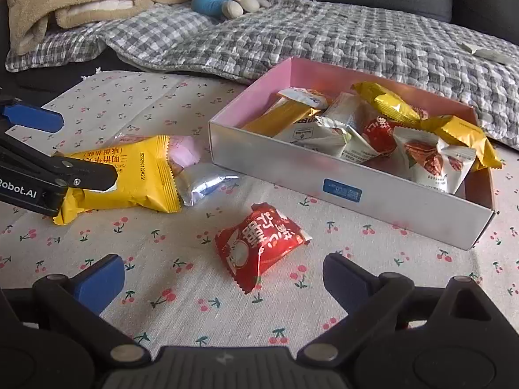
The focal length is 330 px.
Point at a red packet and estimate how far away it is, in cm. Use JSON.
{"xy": [258, 243], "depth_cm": 19.6}
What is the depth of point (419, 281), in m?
0.194
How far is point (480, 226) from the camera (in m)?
0.192
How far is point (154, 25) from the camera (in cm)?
59.2
